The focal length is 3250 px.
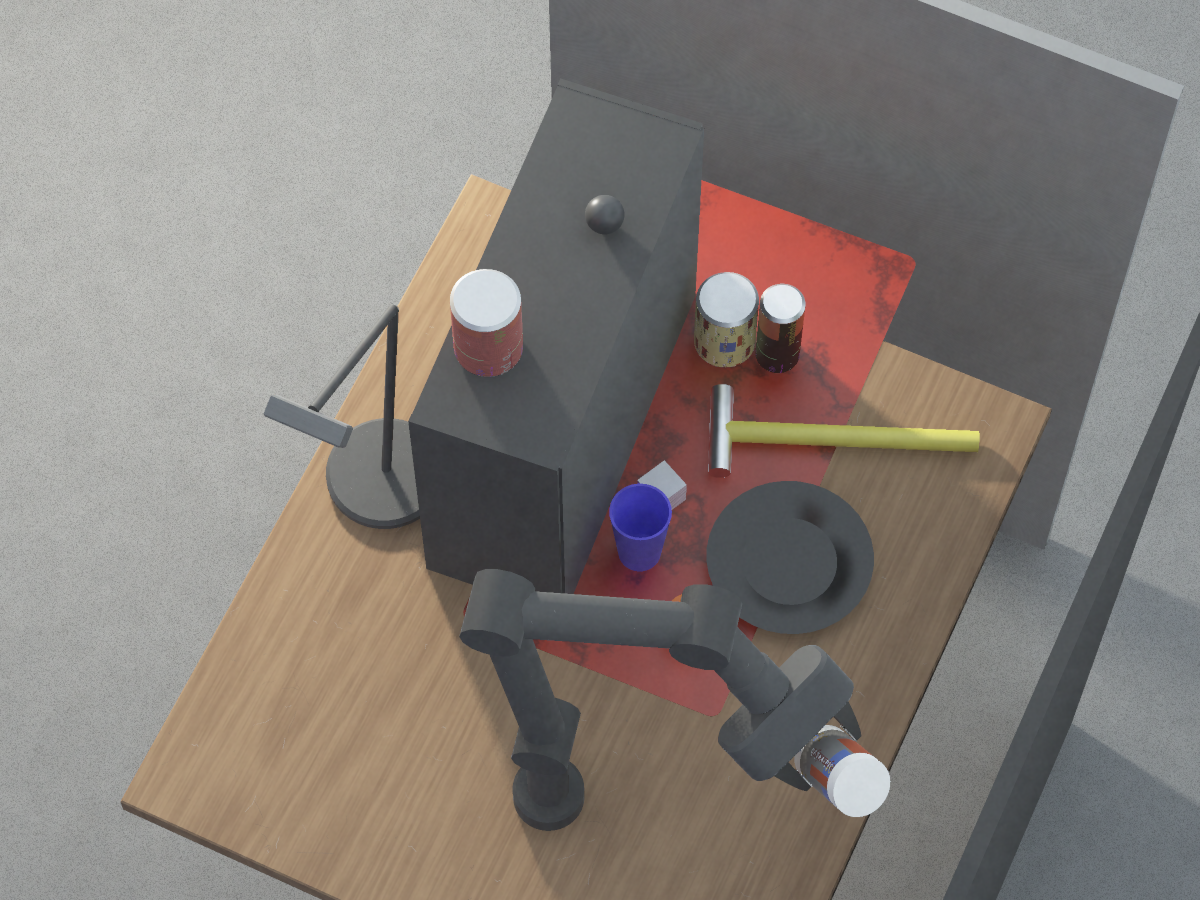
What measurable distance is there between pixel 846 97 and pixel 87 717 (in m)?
1.49

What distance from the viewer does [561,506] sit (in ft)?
11.45

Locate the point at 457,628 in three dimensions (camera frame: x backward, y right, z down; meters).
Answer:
(-3.745, -0.164, 0.206)

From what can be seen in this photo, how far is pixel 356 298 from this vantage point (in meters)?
4.96

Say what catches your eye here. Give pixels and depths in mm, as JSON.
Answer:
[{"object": "plate", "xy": [791, 556], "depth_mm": 3779}, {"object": "can", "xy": [780, 328], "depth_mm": 3781}]

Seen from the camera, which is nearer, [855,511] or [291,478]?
[855,511]

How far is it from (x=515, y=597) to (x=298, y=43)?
7.118 ft

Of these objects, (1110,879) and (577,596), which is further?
(1110,879)

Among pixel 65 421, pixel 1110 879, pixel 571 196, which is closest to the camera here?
pixel 571 196

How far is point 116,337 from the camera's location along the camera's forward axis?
4.93m

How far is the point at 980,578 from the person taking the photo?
15.602 ft

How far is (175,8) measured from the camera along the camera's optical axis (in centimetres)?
519.1

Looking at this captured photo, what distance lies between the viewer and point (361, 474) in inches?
150.04

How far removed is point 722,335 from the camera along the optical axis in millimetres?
3814

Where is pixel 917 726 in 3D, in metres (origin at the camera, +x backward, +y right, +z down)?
(-4.655, 0.455, 0.396)

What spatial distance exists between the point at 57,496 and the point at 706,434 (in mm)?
1341

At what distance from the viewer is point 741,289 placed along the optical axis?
3813mm

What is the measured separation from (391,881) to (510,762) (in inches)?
7.55
